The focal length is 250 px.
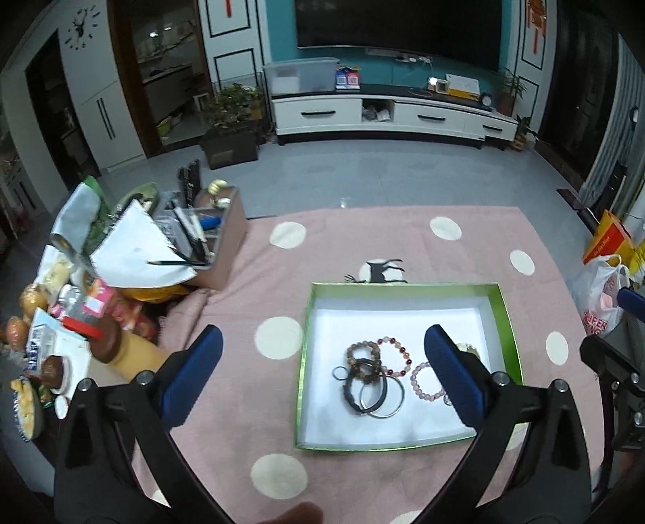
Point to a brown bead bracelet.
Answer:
[363, 354]

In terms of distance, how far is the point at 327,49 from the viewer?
136.0 centimetres

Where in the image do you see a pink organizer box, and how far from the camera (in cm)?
(217, 242), 37.2 cm

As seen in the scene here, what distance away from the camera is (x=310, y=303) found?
0.987 feet

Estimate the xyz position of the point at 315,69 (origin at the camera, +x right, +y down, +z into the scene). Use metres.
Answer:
(-0.044, -1.198, 1.273)

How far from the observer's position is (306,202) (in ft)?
4.119

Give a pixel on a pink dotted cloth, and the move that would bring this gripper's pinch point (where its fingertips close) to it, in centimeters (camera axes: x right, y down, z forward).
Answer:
[281, 282], offset (-6.7, 1.1, 27.8)

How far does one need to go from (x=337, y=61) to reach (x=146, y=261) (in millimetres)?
1591

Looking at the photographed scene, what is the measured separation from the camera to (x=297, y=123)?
154.8 centimetres

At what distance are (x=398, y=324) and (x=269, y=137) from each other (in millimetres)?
1790

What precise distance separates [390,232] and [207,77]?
1.950 meters

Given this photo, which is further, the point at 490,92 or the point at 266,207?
the point at 490,92

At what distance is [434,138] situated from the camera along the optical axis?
65.95 inches

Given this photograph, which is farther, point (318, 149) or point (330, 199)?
point (318, 149)

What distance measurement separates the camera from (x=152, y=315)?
0.358m

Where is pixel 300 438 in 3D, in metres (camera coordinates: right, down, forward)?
(-0.024, 0.200, 0.216)

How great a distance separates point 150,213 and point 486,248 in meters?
0.666

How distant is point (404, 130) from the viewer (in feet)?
5.243

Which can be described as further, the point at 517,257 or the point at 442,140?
the point at 442,140

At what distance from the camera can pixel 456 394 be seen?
0.072 metres
